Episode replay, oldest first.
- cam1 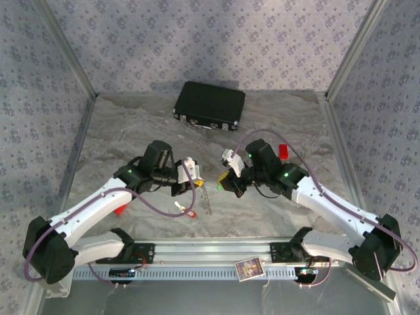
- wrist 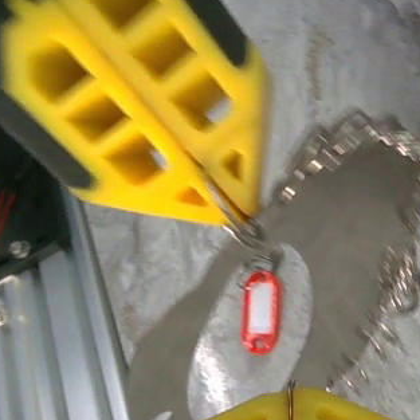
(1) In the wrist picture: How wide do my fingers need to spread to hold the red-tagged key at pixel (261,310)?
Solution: 2.3 cm
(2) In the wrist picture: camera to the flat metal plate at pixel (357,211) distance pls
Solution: 31.9 cm
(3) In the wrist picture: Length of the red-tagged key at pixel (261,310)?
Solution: 4.9 cm
